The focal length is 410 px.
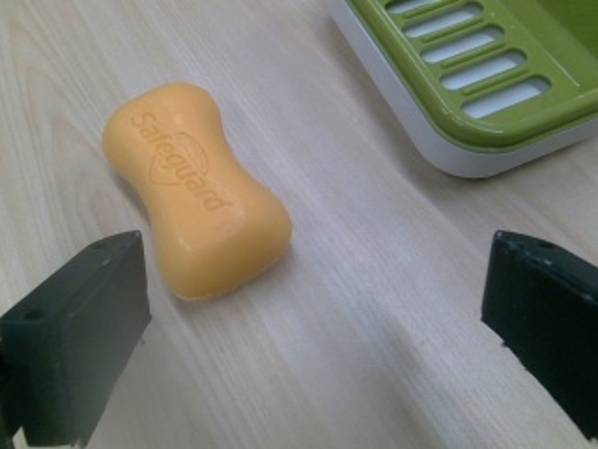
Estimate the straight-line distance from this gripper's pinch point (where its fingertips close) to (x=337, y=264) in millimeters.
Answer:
50

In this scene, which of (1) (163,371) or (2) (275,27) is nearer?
(1) (163,371)

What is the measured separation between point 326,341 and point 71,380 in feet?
0.325

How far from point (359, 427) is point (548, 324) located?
3.22 inches

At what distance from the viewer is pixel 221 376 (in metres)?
0.145

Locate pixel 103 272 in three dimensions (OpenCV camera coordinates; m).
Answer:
(-0.037, 0.009, 0.075)

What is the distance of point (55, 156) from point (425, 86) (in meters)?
0.168

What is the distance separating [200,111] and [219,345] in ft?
0.298

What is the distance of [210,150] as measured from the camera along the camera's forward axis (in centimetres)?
15.0

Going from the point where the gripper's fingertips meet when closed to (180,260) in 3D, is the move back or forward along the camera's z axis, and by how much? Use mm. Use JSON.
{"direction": "forward", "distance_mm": 22}

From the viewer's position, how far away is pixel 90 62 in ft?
0.693

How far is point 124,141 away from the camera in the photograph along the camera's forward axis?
6.10 inches

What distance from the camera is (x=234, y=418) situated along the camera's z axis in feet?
0.459

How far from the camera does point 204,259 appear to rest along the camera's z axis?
0.134 m

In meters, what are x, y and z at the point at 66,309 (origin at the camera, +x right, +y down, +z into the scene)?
(-0.037, 0.014, 0.063)

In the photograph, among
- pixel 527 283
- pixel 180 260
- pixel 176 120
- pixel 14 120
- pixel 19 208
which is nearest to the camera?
pixel 527 283

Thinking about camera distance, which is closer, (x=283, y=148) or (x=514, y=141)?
(x=514, y=141)

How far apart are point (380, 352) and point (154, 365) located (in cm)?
8.3

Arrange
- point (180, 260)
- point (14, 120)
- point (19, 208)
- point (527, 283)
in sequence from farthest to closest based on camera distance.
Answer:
1. point (14, 120)
2. point (19, 208)
3. point (180, 260)
4. point (527, 283)

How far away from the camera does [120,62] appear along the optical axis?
0.687 ft

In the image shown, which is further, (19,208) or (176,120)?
(19,208)

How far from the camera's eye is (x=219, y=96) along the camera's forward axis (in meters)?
0.197

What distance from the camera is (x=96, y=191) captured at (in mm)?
179

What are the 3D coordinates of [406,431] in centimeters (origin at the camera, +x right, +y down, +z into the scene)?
(3.5, 6.9, 13.6)

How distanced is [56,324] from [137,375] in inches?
3.90

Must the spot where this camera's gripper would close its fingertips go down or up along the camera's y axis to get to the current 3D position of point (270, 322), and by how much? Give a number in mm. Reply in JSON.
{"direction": "down", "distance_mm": 30}

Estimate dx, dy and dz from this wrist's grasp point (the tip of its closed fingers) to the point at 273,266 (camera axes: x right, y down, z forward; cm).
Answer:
(-1.4, 1.0, 4.9)
